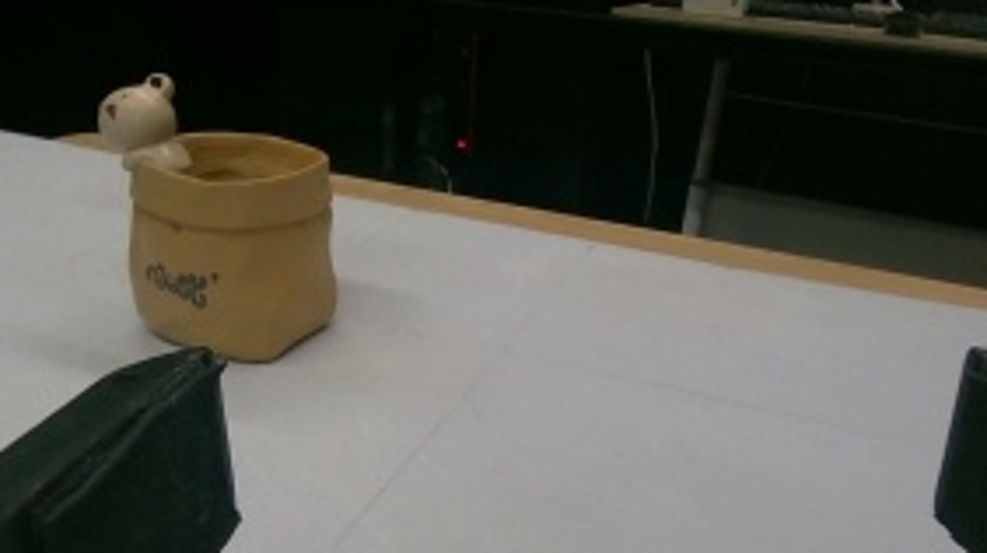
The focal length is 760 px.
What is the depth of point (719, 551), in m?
0.23
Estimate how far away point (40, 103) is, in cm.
138.1
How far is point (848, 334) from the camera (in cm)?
37.0
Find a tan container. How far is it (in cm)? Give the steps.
Position in the image: (229, 225)
Endpoints: (131, 246), (327, 246)
Span in the image = 327 - 131 = 196 px
Actual span ≈ 7.7 cm
Depth = focal length × actual span / span in the image = 760 × 7.7 / 196 = 29.9 cm
